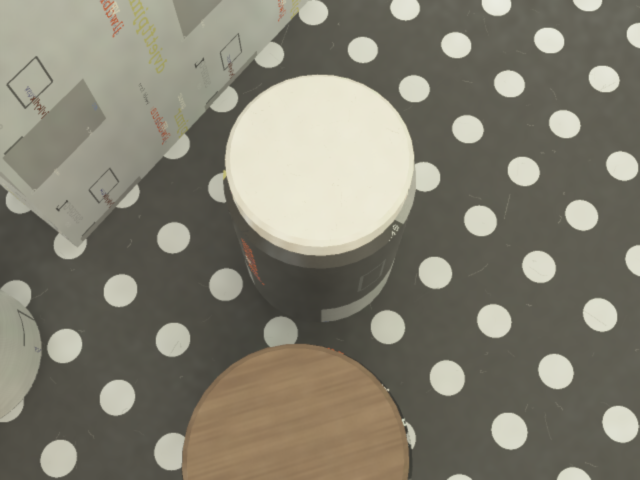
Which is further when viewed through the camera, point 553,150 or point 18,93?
point 553,150

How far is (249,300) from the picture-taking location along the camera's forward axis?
0.394m

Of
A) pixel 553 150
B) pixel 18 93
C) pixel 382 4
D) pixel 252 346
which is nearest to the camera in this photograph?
pixel 18 93

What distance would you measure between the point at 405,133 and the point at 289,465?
132 millimetres

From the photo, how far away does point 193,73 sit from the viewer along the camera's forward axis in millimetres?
390

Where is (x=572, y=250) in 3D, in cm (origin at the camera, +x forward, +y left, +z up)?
(40.3, -14.0, -0.6)

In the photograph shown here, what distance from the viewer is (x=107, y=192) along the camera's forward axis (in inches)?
15.45

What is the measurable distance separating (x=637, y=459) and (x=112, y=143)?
308mm

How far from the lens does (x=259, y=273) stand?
0.338 m

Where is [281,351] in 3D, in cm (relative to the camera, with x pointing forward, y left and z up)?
(26.2, 1.4, -4.0)

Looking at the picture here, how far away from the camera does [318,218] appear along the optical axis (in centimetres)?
27.6

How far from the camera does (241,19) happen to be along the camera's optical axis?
398 mm

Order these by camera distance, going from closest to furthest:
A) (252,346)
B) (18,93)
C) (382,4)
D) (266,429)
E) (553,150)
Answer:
1. (266,429)
2. (18,93)
3. (252,346)
4. (553,150)
5. (382,4)

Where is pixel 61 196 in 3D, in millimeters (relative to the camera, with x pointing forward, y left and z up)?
(357, 126, 21)

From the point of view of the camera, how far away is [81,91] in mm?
318

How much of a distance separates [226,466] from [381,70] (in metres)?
0.271

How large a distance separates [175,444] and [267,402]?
135 mm

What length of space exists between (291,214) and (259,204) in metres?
0.013

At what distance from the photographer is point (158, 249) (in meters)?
0.403

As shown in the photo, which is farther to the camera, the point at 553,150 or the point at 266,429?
the point at 553,150

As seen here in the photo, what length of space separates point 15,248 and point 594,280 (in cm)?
31.9

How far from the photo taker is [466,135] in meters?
0.426
